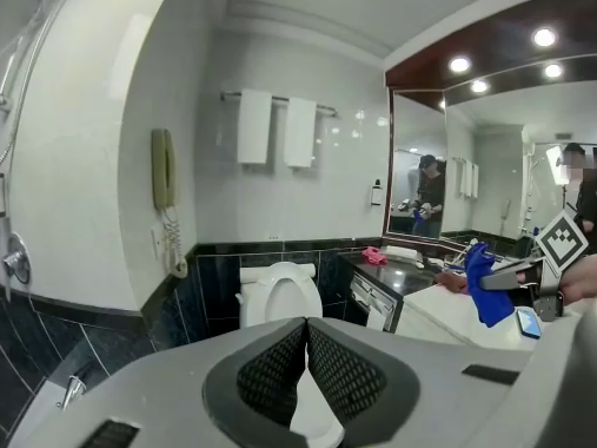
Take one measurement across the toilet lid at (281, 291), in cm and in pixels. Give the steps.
Physical size ≈ 30.1 cm
Edges: (250, 295), (316, 287)
Size in pixels = √((316 − 250)² + (295 − 287)²) = 66 px
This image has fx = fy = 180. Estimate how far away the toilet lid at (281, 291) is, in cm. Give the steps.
Distance = focal length × physical size ÷ size in pixels = 180 × 30.1 ÷ 66 = 82.1 cm
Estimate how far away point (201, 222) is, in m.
0.812
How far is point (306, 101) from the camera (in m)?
0.784
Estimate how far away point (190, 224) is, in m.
0.727
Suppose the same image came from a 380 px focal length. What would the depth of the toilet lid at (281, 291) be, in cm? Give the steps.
Distance = focal length × physical size ÷ size in pixels = 380 × 30.1 ÷ 66 = 173.3 cm
